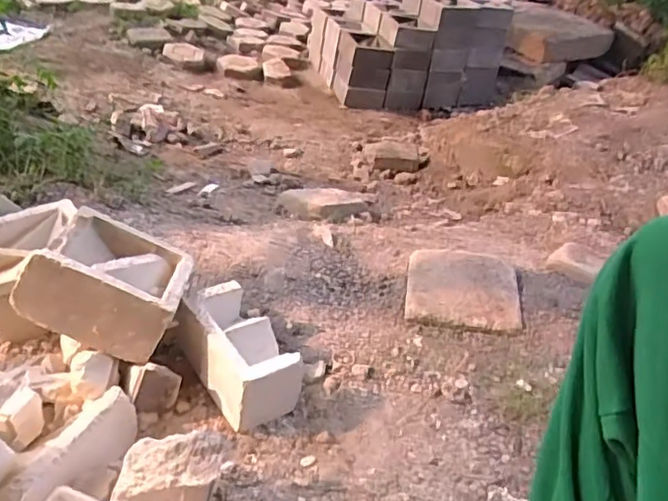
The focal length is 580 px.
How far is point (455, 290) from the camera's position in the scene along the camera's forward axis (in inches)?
40.87

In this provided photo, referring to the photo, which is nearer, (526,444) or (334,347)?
(526,444)

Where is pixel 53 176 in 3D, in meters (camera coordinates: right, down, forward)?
(-0.610, -0.161, 1.246)

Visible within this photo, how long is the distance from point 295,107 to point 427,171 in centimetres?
78.1

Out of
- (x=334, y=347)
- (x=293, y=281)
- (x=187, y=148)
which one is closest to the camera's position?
(x=334, y=347)

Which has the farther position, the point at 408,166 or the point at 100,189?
the point at 408,166

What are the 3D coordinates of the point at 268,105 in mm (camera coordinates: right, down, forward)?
(-289, -634, 2478)

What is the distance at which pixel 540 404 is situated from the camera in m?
0.892

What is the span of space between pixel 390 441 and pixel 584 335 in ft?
1.446

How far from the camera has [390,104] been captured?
2.737m

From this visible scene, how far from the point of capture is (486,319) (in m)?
0.995

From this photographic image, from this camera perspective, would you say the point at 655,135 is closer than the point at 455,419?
No

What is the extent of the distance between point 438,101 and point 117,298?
225.2 cm

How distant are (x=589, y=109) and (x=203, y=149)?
4.449ft

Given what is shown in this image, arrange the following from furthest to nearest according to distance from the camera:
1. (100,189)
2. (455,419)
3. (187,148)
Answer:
1. (187,148)
2. (100,189)
3. (455,419)

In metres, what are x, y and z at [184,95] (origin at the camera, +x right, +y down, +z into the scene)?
(-0.626, -0.653, 2.374)

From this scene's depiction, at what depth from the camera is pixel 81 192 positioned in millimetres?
1226

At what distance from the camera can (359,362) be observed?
0.936 metres

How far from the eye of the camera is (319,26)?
271.2 cm

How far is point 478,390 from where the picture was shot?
2.995ft

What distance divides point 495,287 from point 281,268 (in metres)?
0.401

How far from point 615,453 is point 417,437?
1.405ft

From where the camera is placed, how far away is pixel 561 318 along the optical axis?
1.020 metres
